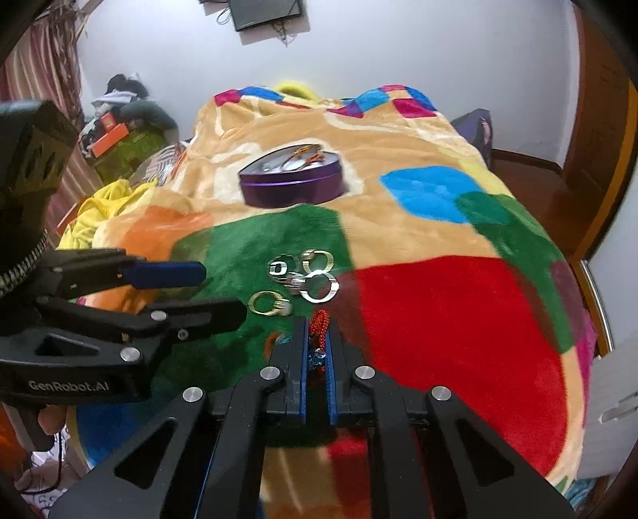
Please report the distance between the lens and the point at x=510, y=265. Measure in cm. Return JSON.
Answer:
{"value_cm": 12.8}
Please report the distance between the lens and the point at x=487, y=203. Measure in cm. Return JSON.
Answer:
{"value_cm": 18.2}
Please report the distance between the lens and the point at x=275, y=466. Measure in cm. Return JSON.
Answer:
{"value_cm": 8.4}
Please report the distance between the lens and the point at x=480, y=337. Measure in cm. Return JSON.
Answer:
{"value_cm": 10.2}
Please report the distance between the lens and the point at x=229, y=201. Measure in cm. Return JSON.
Answer:
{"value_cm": 25.4}
Please report the distance between the lens and the point at x=312, y=453. Measure in cm. Return JSON.
Answer:
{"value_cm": 8.7}
